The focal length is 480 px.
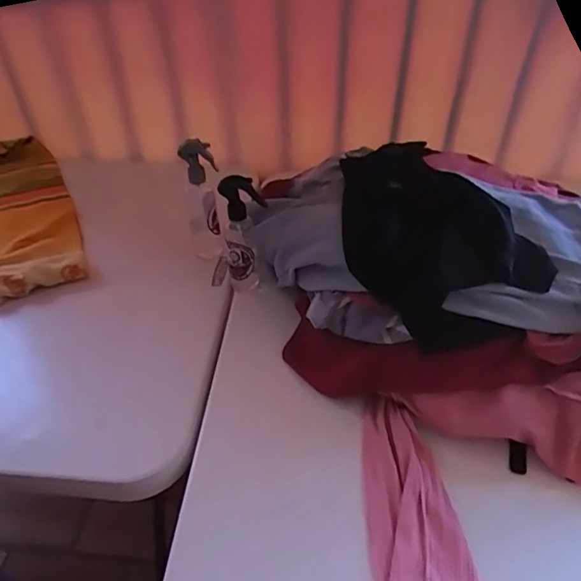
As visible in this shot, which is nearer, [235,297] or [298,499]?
[298,499]

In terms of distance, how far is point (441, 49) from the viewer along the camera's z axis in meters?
0.924

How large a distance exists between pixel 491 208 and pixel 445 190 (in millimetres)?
62

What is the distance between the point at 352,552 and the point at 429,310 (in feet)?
0.895

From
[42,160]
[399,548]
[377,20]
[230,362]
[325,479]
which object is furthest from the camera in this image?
[42,160]

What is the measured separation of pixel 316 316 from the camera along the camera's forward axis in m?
0.647

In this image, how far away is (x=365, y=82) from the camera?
101.3cm

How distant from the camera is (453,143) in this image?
3.423 feet

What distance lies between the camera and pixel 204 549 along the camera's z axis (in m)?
0.501

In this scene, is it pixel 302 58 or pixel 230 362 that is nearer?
pixel 230 362

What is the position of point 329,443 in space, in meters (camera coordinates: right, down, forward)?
(0.046, 0.183, 0.580)

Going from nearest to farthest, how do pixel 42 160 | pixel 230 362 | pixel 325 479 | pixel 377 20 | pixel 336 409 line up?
pixel 325 479 < pixel 336 409 < pixel 230 362 < pixel 377 20 < pixel 42 160

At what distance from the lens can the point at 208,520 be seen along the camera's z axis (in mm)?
522

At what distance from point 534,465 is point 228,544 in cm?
35.9

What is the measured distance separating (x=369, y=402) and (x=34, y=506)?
0.962m

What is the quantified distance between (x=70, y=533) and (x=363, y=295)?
1.004 m

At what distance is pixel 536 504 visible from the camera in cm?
54.1

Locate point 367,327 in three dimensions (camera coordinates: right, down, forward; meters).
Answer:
(0.095, 0.045, 0.600)

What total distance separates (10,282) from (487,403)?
2.344 ft

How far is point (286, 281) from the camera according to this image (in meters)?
0.734

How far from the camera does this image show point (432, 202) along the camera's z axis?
0.601 m

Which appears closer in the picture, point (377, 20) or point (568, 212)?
point (568, 212)

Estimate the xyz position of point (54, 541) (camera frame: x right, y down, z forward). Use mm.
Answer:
(-558, 593, 1146)
